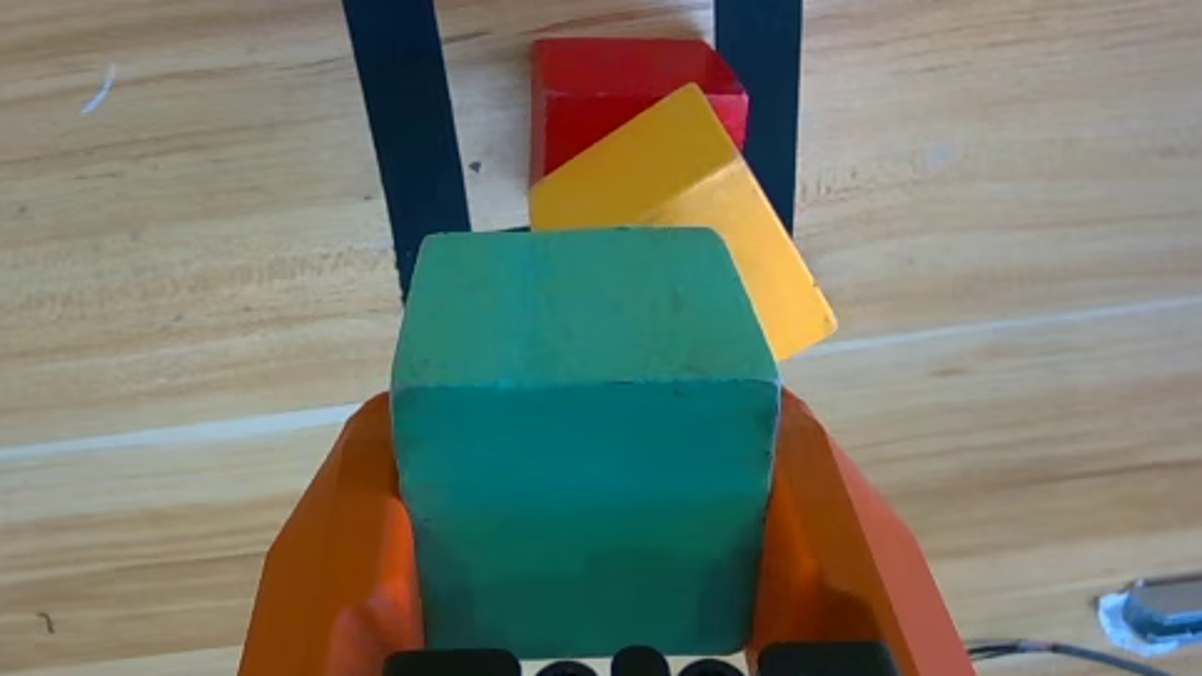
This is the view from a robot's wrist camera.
object width the teal-green cube at pixel (589, 382) - 4.2 centimetres
Euclidean the yellow cube at pixel (667, 170)–the teal-green cube at pixel (589, 382) - 7.0 centimetres
the red cube at pixel (594, 86) vs the teal-green cube at pixel (589, 382) nearer - The teal-green cube
